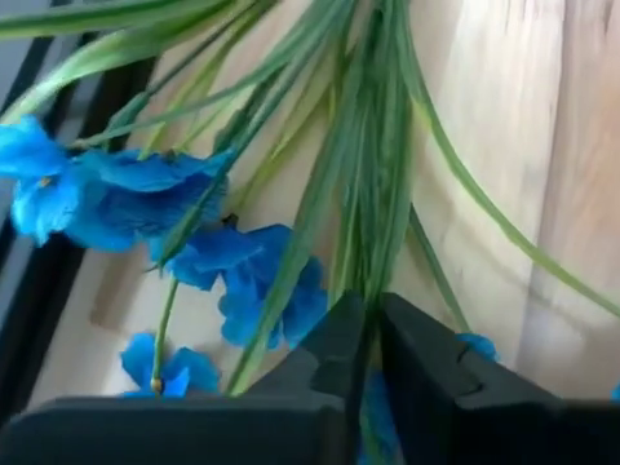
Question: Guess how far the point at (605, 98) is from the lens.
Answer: 114 millimetres

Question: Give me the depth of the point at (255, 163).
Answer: 129 millimetres

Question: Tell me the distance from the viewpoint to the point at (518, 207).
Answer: 113 millimetres

